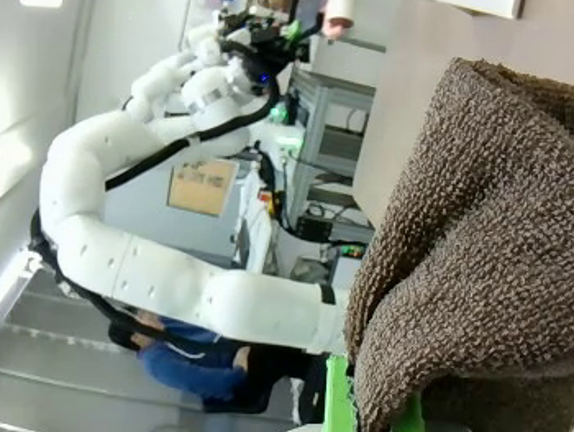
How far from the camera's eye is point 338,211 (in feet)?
8.533

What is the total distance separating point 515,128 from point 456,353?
4.7cm

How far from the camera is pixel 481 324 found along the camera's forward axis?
11.3 cm

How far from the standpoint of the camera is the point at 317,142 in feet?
7.703

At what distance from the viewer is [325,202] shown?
2534mm

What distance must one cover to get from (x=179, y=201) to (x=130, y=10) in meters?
2.772

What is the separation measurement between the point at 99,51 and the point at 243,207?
10.096 ft

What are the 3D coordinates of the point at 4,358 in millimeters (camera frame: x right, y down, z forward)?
(-2063, 1050, 3969)

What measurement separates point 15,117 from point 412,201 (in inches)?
171.35

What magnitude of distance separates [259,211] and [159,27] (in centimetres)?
331.2

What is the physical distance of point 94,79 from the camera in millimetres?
5336

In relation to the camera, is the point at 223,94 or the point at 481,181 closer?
the point at 481,181

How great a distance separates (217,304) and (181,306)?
5.8 centimetres

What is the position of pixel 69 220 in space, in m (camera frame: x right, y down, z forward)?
(-0.352, 0.008, 0.928)

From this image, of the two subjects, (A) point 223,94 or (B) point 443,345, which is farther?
(A) point 223,94

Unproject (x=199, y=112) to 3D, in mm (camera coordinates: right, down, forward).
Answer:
(-172, -205, 1163)

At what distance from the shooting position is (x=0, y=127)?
3.708 m

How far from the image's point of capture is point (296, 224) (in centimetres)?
243.8

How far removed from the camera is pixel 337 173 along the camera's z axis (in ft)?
8.072

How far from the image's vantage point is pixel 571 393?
0.135m
